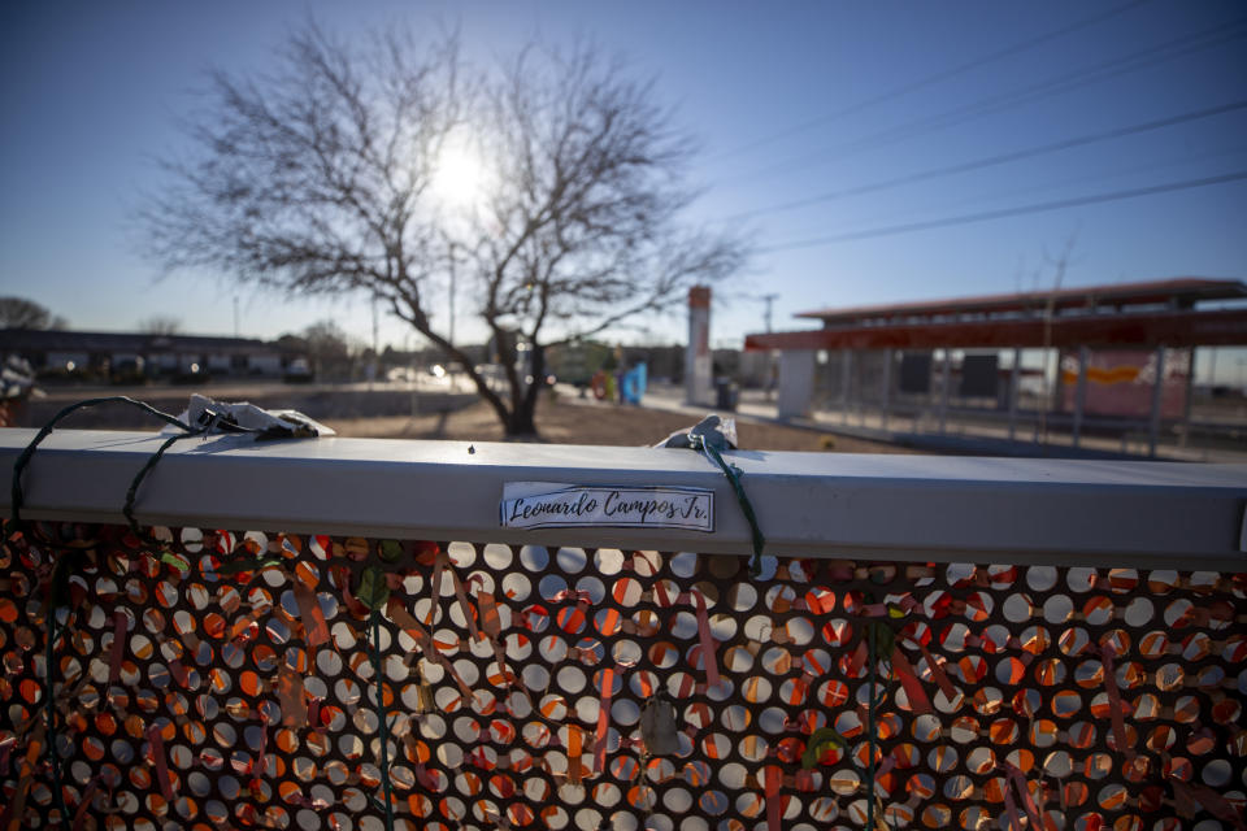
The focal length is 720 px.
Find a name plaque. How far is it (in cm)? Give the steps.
Pixel: (605, 505)
Edges: (499, 505), (712, 508)
Span in pixels = sqrt((712 - 499)**2 + (508 - 505)**2) = 213 px
True span ~ 14.0 cm
Depth = focal length * true span / span in pixels = 720 * 14.0 / 213 = 47.3 cm
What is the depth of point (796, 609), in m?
0.504
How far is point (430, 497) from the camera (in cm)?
49.4
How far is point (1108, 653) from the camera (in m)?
0.488
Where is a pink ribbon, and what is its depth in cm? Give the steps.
Pixel: (1115, 704)
Edges: (1104, 645), (1128, 761)
Span in pixels = sqrt((1128 - 1104)**2 + (761 - 645)**2) = 118 px
True span ~ 8.0 cm
Depth = focal length * true span / span in pixels = 720 * 8.0 / 118 = 48.8 cm
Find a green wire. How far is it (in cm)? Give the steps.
Pixel: (62, 414)
Edges: (13, 471), (155, 408)
Span in pixels = sqrt((155 - 13)**2 + (471 - 408)**2) = 155 px
True span ~ 11.4 cm
Depth = focal length * true span / span in pixels = 720 * 11.4 / 155 = 53.0 cm
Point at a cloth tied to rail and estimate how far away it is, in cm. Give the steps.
Pixel: (252, 420)
Edges: (183, 410), (337, 434)
Span in pixels = sqrt((337 - 183)**2 + (434 - 410)**2) = 156 px
True span ~ 13.1 cm
Depth = focal length * true span / span in pixels = 720 * 13.1 / 156 = 60.5 cm
